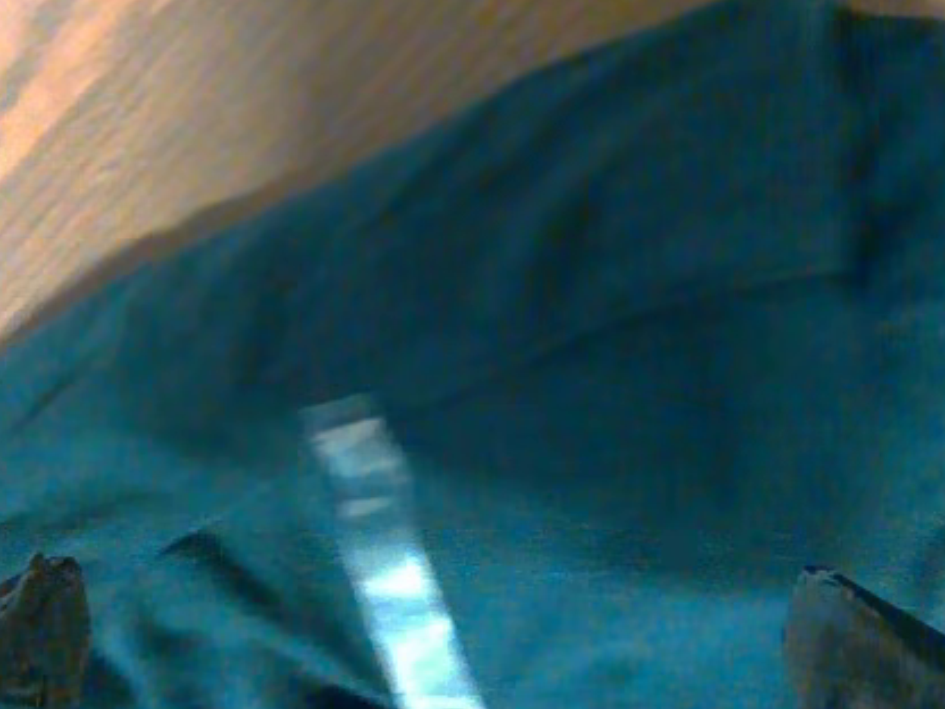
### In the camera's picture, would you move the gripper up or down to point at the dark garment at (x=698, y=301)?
up

